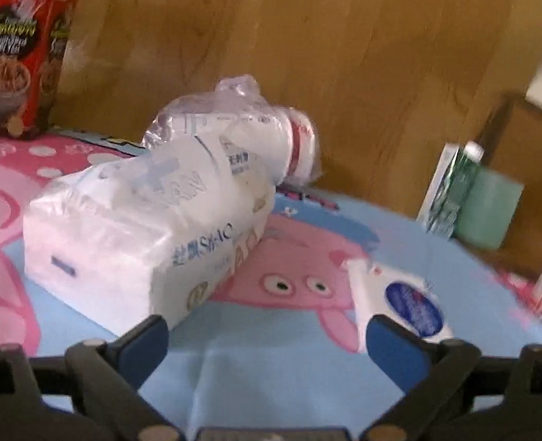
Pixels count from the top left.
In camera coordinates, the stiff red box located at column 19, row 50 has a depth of 294 mm.
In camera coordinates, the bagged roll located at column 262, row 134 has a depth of 383 mm.
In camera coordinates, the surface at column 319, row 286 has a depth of 256 mm.
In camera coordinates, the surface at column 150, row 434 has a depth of 58 mm.
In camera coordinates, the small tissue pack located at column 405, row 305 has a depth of 240 mm.
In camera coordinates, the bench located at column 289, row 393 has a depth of 164 mm.
